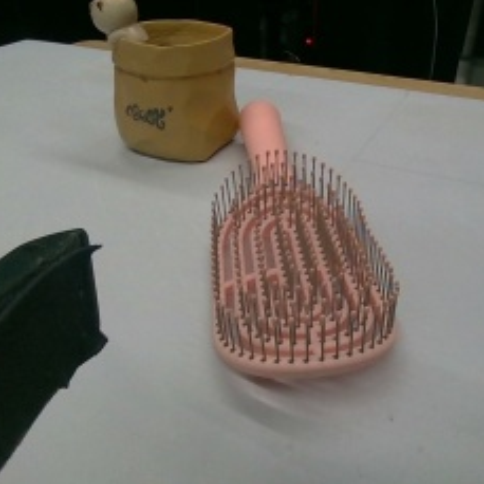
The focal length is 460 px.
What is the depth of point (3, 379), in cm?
6.3
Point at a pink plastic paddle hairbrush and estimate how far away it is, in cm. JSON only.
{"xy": [301, 275], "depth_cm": 19.1}
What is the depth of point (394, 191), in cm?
26.8
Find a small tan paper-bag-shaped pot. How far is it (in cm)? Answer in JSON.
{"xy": [176, 87], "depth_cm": 27.4}
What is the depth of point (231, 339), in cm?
17.0
